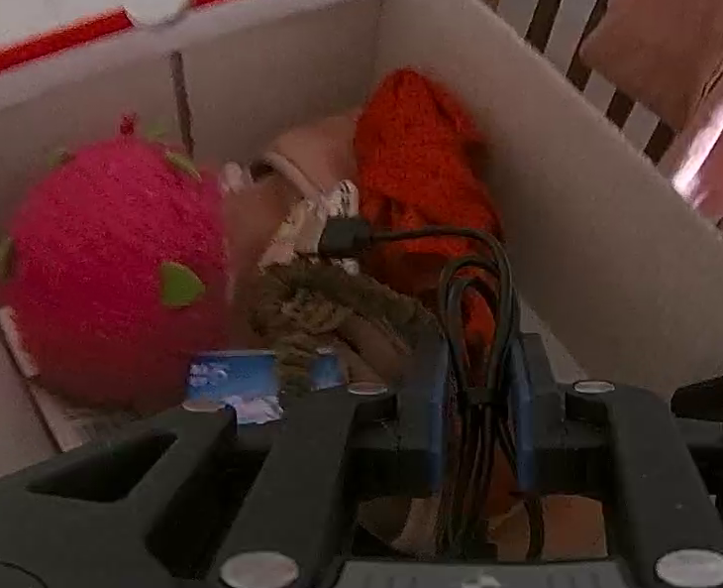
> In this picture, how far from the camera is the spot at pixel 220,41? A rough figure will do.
Somewhere near 28 cm.
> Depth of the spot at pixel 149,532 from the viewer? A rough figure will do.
Depth: 7 cm.
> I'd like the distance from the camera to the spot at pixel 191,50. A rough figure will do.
About 28 cm.
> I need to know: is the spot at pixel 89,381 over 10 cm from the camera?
Yes.
